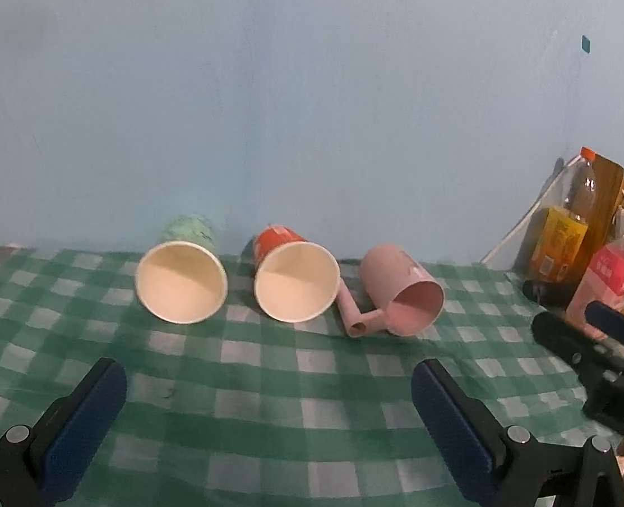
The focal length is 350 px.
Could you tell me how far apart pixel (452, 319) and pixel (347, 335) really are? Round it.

16 cm.

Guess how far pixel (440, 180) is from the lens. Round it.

48 cm.

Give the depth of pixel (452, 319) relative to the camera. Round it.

42 cm.

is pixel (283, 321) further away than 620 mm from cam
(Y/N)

N.

